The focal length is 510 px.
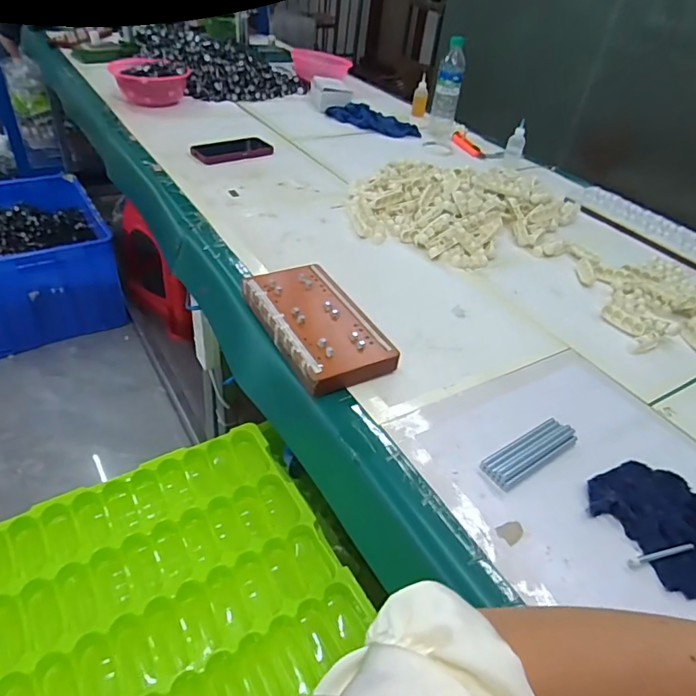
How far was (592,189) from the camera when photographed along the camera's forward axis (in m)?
1.12

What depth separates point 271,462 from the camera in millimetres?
642

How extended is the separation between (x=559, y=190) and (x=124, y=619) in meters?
1.13

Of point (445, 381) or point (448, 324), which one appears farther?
point (448, 324)

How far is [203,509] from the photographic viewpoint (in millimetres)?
573

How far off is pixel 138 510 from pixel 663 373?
68.3cm

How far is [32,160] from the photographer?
7.885 ft

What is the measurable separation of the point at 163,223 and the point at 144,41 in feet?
3.97

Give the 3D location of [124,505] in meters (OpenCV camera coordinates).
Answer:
(-0.257, 0.181, 0.584)

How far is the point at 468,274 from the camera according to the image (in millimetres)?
819

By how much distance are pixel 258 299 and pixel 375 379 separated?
186 mm

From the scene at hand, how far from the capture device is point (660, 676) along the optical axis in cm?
26.9

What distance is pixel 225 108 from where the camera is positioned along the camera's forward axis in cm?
139.2

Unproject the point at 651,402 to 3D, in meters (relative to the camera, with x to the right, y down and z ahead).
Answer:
(0.376, 0.068, 0.633)

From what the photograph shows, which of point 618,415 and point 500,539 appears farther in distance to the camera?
point 618,415

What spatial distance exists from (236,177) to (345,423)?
2.203ft

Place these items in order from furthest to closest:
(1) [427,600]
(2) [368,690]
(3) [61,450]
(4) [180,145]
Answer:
(3) [61,450], (4) [180,145], (1) [427,600], (2) [368,690]

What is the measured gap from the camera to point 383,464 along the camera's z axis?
1.683 feet

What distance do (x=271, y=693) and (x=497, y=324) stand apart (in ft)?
1.69

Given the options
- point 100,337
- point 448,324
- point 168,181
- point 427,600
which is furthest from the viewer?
point 100,337

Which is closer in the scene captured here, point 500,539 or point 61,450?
point 500,539

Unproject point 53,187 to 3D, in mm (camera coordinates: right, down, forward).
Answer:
(-1204, -657, 2081)

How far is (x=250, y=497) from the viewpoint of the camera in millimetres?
606
